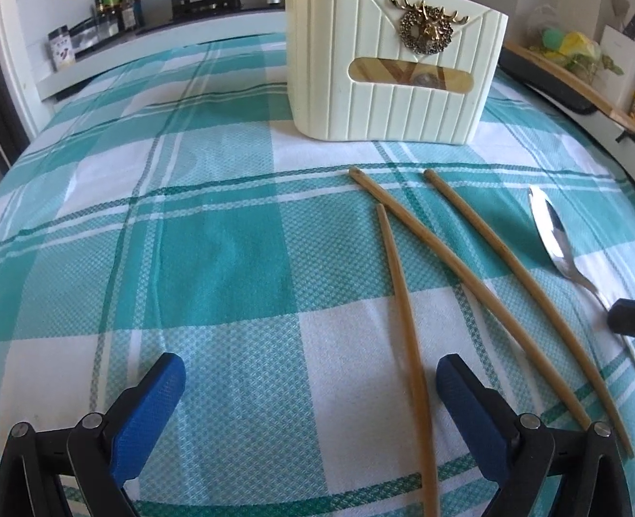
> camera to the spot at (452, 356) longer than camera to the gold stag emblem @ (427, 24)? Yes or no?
no
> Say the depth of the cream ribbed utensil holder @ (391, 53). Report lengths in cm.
16
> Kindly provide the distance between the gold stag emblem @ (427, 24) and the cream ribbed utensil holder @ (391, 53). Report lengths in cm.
3
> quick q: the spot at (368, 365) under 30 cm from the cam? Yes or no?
yes
